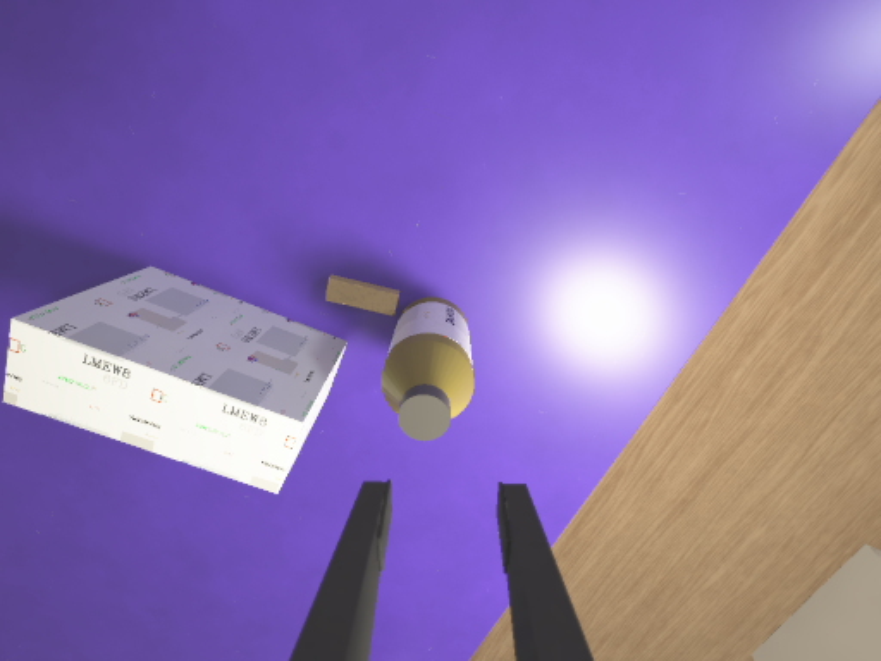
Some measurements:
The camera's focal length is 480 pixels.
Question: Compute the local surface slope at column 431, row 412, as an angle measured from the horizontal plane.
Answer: 0°

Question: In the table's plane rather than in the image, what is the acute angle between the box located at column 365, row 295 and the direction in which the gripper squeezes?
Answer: 13°

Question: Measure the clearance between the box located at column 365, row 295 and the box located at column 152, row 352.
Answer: 3.2 centimeters

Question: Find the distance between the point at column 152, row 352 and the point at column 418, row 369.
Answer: 16.0 centimeters

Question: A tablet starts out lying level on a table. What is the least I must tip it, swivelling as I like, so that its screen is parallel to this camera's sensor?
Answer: 20°

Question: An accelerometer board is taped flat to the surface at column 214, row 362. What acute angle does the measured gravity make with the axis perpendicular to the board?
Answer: 90°

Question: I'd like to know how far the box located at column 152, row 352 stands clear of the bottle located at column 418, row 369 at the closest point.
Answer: 4.3 centimeters

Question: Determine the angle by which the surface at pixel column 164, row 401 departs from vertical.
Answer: 90°

